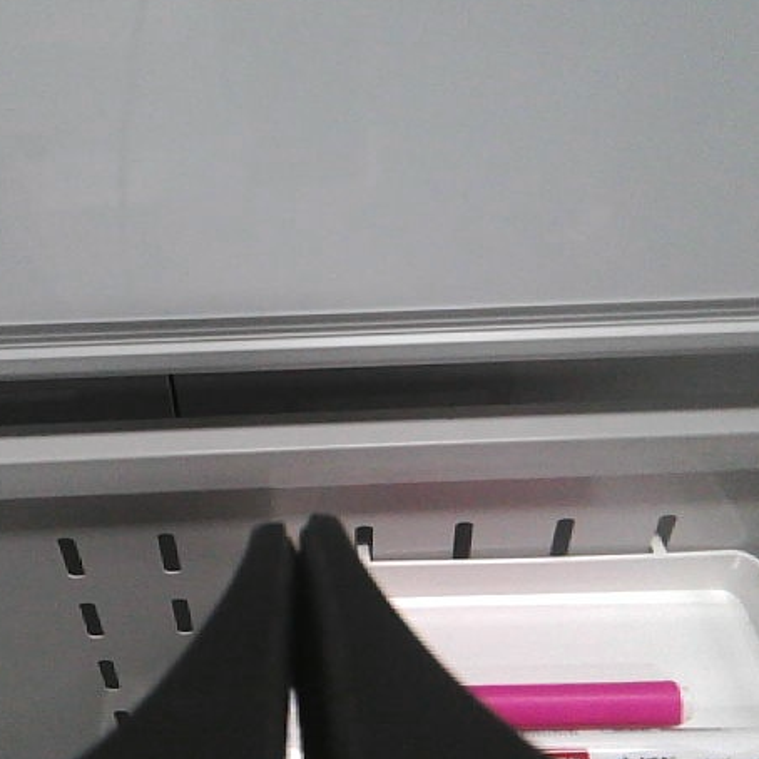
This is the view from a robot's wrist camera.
[request] How far does the hand have to reach forward to get level with the white tray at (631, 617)? Round it.
[reply] about 0.18m
[request] What's the camera depth reading for the magenta pen? Round it.
[reply] about 0.30m
[request] Relative to the claw's center line in the wrist camera, how far up or down is the magenta pen? Round it.
[reply] 0.15m down
[request] wrist camera: gripper needs up or down to point at the white tray?
[reply] down
